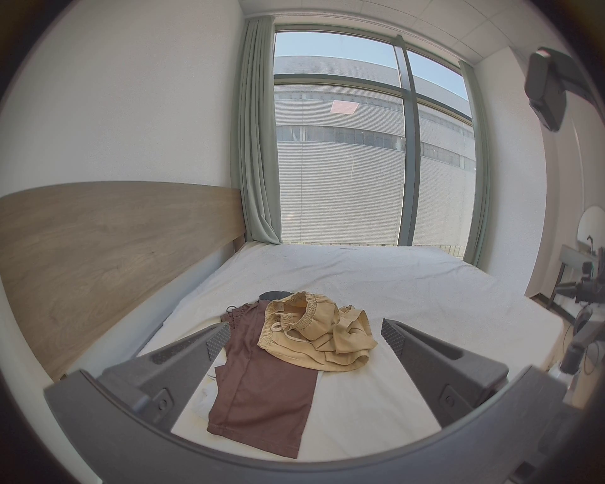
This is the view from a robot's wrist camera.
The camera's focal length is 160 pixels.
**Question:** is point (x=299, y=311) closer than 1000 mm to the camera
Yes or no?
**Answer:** yes

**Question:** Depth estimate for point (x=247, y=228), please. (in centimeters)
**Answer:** about 141.3 cm

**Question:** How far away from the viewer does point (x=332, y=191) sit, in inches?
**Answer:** about 59.3 in

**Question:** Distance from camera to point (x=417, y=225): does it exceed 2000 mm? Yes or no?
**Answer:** no

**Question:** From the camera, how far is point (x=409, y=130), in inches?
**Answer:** about 50.3 in

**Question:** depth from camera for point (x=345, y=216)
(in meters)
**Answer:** about 1.567 m

